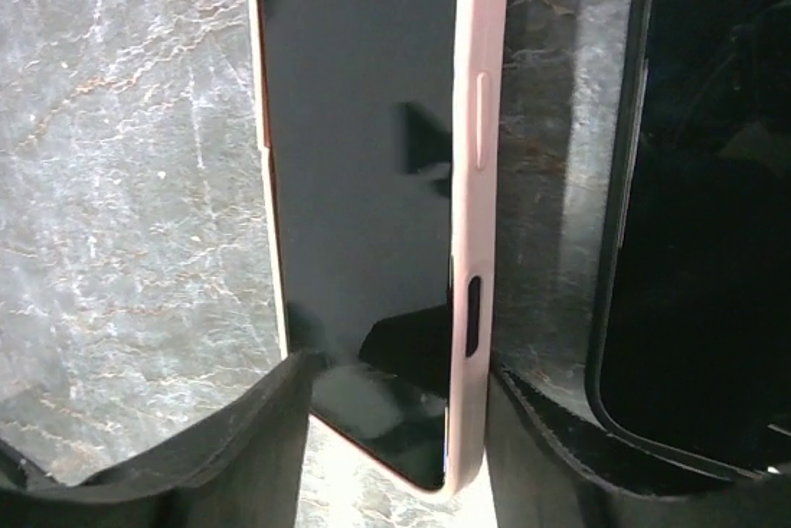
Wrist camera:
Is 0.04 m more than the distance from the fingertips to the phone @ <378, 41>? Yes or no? no
